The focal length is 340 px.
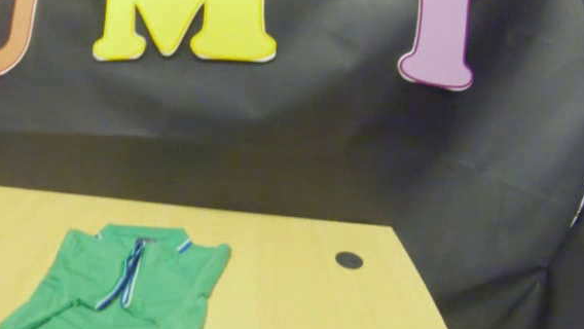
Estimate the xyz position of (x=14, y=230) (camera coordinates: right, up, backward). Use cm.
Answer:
(-52.4, -12.5, -45.5)

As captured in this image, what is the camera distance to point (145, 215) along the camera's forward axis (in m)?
0.612

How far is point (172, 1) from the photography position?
507mm

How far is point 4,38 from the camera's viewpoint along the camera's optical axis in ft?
1.576

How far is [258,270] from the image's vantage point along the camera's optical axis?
0.504 metres

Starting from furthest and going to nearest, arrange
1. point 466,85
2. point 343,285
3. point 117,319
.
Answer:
point 466,85
point 343,285
point 117,319

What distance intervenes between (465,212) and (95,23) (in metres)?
0.870

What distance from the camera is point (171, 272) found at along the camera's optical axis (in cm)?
44.8

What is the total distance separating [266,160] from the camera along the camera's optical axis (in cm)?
62.9

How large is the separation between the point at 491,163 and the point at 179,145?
2.124 ft

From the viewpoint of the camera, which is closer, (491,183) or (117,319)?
(117,319)

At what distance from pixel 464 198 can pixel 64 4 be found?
94.9 centimetres

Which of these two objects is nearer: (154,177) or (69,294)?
(69,294)

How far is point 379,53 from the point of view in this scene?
546 mm

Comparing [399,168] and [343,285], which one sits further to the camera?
[399,168]

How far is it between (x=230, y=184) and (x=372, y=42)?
1.363 ft

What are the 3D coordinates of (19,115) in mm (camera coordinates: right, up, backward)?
(-580, 157, -538)

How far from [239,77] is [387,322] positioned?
1.669ft

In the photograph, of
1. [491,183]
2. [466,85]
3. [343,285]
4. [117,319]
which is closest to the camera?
[117,319]

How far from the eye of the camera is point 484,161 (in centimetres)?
62.0

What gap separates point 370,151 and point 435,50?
26.2 cm

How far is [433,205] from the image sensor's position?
671 millimetres

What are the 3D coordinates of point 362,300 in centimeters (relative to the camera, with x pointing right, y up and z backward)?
(12.1, -23.3, -47.1)
